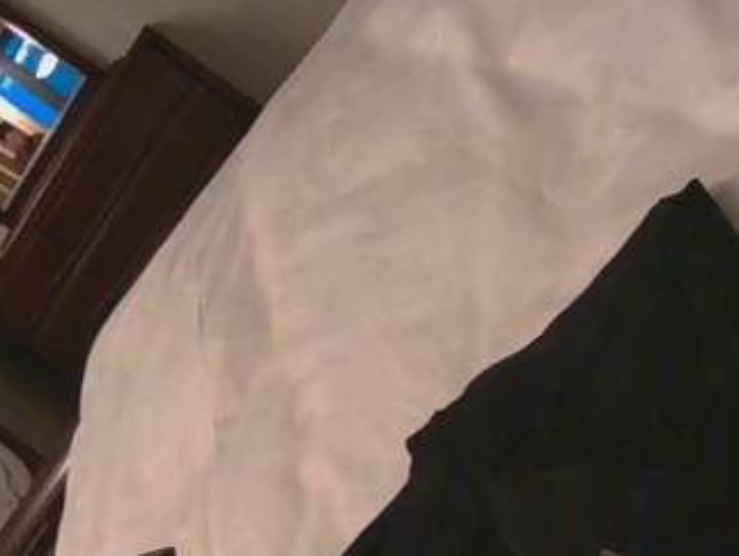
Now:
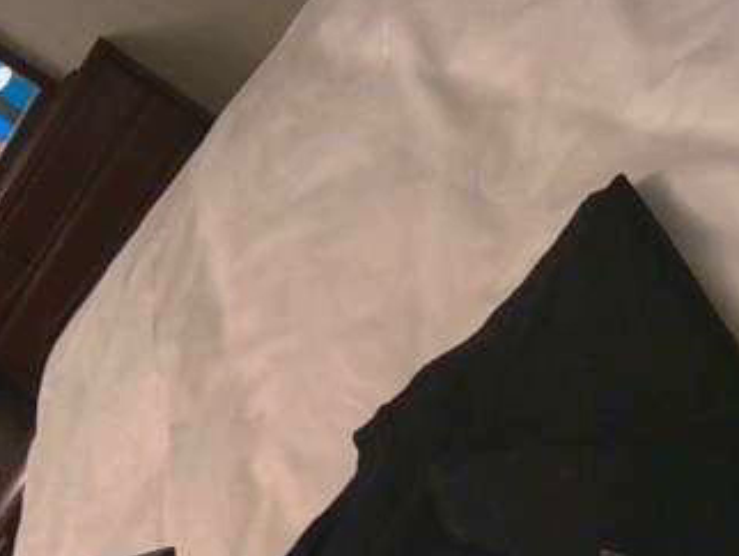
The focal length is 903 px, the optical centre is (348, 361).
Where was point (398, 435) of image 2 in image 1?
[453, 442]
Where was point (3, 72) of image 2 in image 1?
[49, 59]
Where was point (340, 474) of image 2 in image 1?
[393, 480]
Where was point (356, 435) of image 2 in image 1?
[410, 440]
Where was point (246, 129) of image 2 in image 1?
[293, 121]
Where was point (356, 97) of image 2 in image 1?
[408, 90]
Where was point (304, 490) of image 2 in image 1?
[355, 495]
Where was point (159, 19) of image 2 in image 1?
[205, 7]
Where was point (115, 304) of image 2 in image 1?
[160, 295]
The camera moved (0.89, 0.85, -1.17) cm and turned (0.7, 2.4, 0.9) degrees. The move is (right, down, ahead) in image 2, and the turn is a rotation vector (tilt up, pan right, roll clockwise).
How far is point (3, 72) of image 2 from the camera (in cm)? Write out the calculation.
In image 1: (49, 59)
Lens distortion: small
Without the rotation = (49, 59) rotated by (-0.7, -2.4, -0.9) degrees = (3, 72)
Shift in x = 3 - 3 = 0 px, too small to triangulate
Estimated depth: about 318.4 cm
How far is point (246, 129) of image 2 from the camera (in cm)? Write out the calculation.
In image 1: (293, 121)
Lens distortion: small
Without the rotation = (293, 121) rotated by (-0.7, -2.4, -0.9) degrees = (251, 133)
Shift in x = 251 - 246 = 5 px, too small to triangulate
Estimated depth: about 121.3 cm
